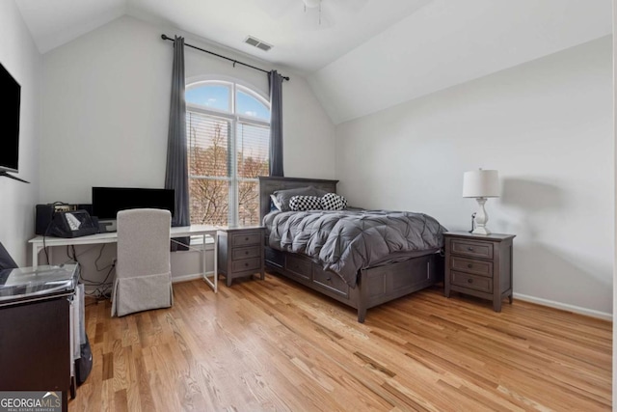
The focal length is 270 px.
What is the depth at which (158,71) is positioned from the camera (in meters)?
3.32

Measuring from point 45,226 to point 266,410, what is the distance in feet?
8.14

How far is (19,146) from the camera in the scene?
2.04 m

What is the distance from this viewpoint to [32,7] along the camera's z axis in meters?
2.08

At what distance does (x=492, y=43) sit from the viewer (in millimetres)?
2879

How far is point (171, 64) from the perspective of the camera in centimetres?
340

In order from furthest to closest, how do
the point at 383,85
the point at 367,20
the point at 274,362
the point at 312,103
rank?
1. the point at 312,103
2. the point at 383,85
3. the point at 367,20
4. the point at 274,362

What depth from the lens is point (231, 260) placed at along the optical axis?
10.7 feet

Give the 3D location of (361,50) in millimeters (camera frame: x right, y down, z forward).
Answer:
(727, -2148, 3764)

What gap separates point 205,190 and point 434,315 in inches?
123

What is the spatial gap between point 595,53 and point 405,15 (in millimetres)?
1791

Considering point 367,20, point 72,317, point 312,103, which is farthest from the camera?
point 312,103

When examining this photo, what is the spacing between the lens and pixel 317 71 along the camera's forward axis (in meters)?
4.53

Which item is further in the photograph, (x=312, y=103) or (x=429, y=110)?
(x=312, y=103)

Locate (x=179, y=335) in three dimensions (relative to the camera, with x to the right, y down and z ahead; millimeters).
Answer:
(-985, 988, 2080)

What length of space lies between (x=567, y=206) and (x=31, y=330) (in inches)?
156

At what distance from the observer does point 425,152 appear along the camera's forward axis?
3.71 metres

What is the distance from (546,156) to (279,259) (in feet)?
10.2

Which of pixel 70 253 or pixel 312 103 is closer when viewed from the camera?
pixel 70 253

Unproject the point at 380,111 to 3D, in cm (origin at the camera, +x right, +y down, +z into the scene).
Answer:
(114, -150, 432)

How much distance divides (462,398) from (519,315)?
1.55 meters

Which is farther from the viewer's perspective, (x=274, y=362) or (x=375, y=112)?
(x=375, y=112)

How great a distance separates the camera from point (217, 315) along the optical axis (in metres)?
2.45
